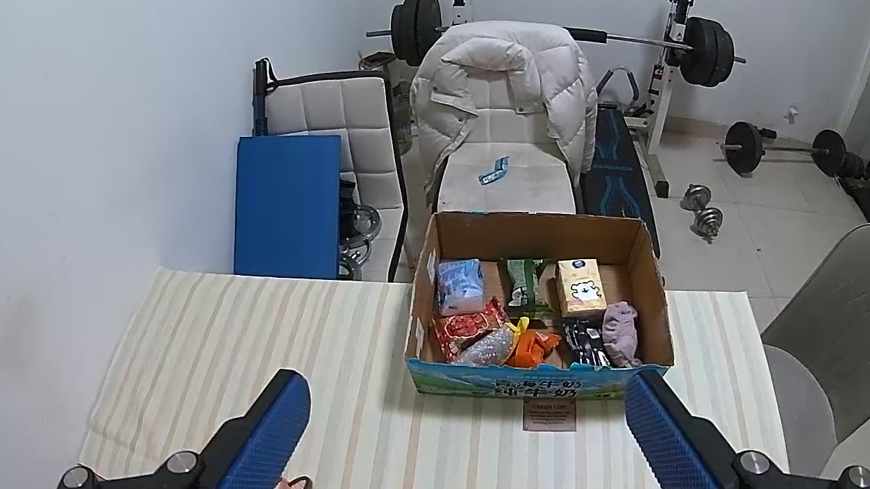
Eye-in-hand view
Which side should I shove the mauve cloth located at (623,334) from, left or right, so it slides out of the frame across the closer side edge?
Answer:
left
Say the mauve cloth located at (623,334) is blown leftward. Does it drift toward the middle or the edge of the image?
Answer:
the middle
